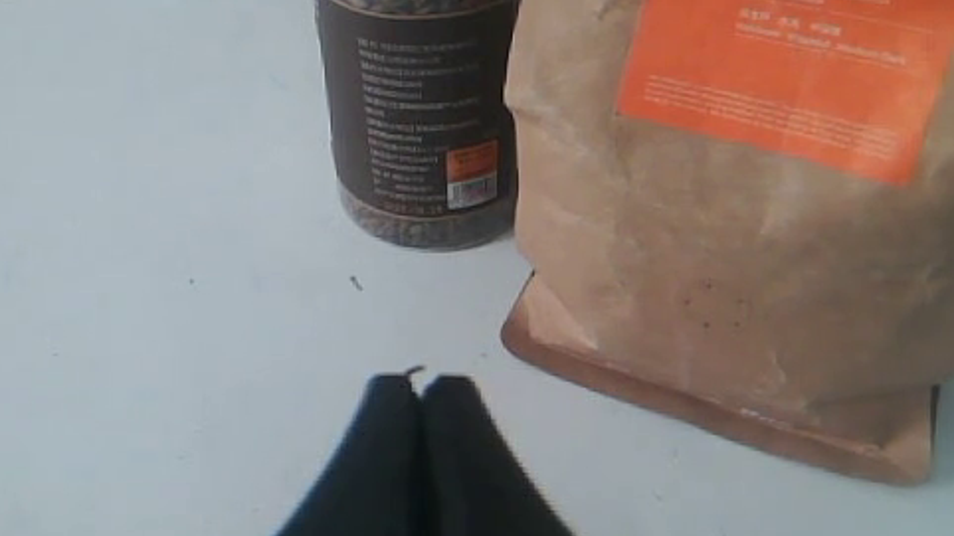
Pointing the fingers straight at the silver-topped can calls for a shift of 2 millimetres to the right and 17 millimetres up.
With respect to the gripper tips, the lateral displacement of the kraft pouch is 77 millimetres to the right.
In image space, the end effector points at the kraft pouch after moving up.
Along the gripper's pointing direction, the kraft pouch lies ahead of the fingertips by 108 millimetres.
